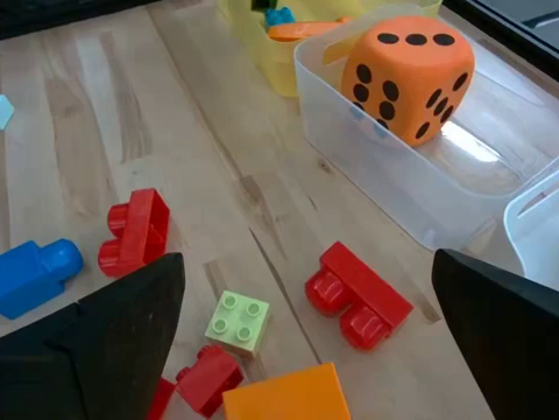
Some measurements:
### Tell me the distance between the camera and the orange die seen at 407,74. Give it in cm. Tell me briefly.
Around 27.6cm.

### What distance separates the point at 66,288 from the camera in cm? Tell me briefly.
About 27.3cm.

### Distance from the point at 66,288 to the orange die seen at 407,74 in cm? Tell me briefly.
About 29.3cm apart.

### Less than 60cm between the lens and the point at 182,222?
Yes

